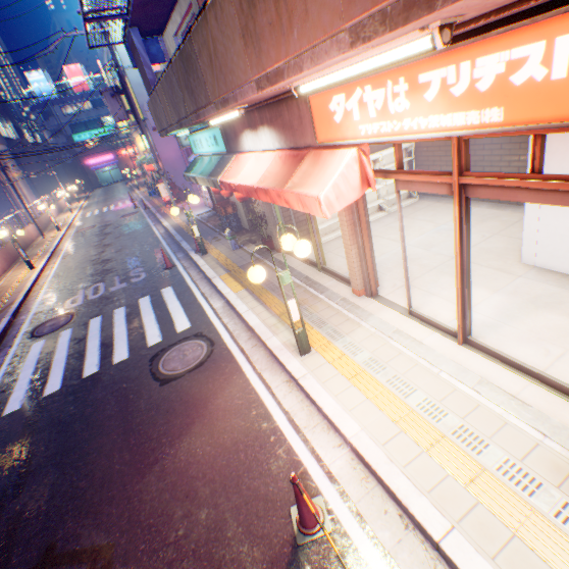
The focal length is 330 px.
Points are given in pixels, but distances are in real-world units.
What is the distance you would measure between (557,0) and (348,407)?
15.2 ft

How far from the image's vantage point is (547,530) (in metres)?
2.99

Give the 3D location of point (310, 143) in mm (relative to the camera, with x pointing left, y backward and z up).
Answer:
(-459, -5549, 2464)

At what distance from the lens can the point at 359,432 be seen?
432cm

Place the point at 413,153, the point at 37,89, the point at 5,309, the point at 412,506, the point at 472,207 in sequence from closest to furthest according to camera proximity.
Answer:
the point at 412,506 < the point at 472,207 < the point at 413,153 < the point at 5,309 < the point at 37,89

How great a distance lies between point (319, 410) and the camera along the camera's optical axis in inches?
197

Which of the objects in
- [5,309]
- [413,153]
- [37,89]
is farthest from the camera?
[37,89]

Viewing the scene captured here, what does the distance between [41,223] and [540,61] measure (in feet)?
111

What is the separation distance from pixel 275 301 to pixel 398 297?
9.20ft

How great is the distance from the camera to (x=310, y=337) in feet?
20.7

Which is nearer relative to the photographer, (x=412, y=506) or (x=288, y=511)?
(x=412, y=506)

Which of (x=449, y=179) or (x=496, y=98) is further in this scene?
(x=449, y=179)

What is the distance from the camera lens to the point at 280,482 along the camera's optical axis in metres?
4.26

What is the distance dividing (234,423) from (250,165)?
5.51 meters

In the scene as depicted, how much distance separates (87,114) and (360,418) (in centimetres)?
7440

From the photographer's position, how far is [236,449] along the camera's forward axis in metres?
4.86

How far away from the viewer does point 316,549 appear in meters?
3.55

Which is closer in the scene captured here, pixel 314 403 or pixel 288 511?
pixel 288 511

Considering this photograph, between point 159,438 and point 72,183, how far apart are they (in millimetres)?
66866

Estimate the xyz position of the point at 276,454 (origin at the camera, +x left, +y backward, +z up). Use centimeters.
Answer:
(10, -462, -233)

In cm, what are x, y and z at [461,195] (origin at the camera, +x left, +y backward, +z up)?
(-226, -404, 114)

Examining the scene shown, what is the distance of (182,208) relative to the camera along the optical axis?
2170 centimetres

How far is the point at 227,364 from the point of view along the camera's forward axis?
260 inches
